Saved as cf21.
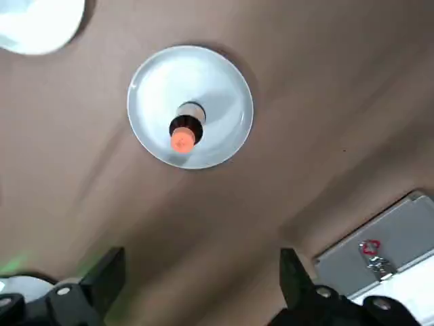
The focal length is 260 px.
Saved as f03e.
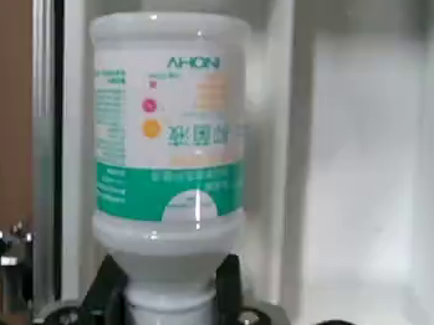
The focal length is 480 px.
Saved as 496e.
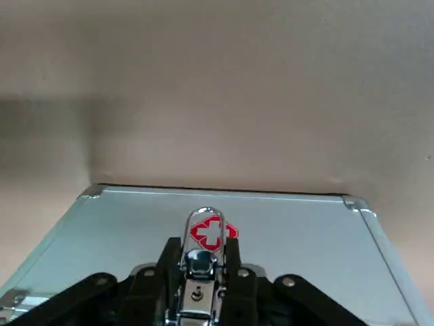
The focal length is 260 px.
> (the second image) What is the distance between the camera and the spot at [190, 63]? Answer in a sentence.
From where the picture was taken, the spot at [190, 63] is about 120 mm away.
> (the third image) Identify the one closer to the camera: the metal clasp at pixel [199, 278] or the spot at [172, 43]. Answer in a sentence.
For the metal clasp at pixel [199, 278] versus the spot at [172, 43], closer to the camera is the metal clasp at pixel [199, 278].
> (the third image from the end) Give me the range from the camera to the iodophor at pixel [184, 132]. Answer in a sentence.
The estimated depth of the iodophor at pixel [184, 132] from the camera is 313 mm.
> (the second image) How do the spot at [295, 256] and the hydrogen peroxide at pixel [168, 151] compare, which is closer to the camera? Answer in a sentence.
When the spot at [295, 256] and the hydrogen peroxide at pixel [168, 151] are compared by distance to the camera, the closer is the hydrogen peroxide at pixel [168, 151].
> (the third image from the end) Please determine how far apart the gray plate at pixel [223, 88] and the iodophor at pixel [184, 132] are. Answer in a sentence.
distance from the gray plate at pixel [223, 88] to the iodophor at pixel [184, 132] is roughly 107 mm
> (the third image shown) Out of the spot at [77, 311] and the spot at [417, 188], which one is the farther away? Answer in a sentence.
Ranking the spot at [77, 311] and the spot at [417, 188] by depth, the farther comes out as the spot at [417, 188].
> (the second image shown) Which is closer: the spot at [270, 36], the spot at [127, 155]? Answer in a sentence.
Of the spot at [270, 36] and the spot at [127, 155], the shallower in depth is the spot at [127, 155].
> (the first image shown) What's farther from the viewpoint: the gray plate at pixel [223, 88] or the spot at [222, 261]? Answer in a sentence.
Comparing the gray plate at pixel [223, 88] with the spot at [222, 261], the object at greater depth is the spot at [222, 261].
